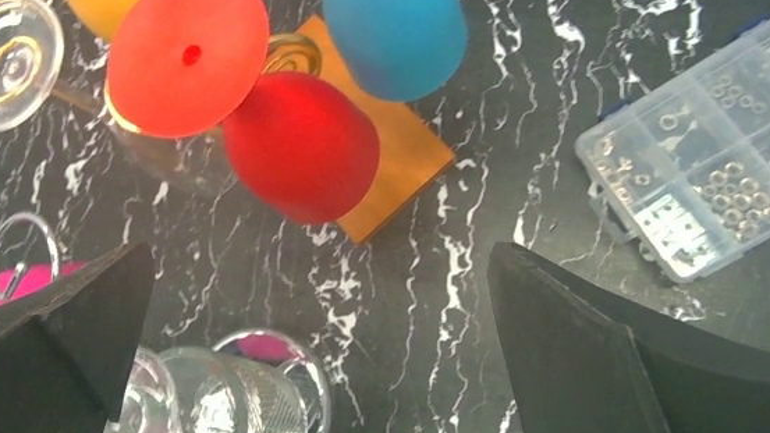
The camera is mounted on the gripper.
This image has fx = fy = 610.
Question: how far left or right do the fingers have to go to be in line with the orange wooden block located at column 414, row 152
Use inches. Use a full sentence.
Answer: Measured left/right from the fingertips, the orange wooden block located at column 414, row 152 sits 3.3in right.

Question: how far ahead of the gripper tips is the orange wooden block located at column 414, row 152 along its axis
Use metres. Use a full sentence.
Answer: Measured along the approach axis, the fingertips are short of the orange wooden block located at column 414, row 152 by 0.286m.

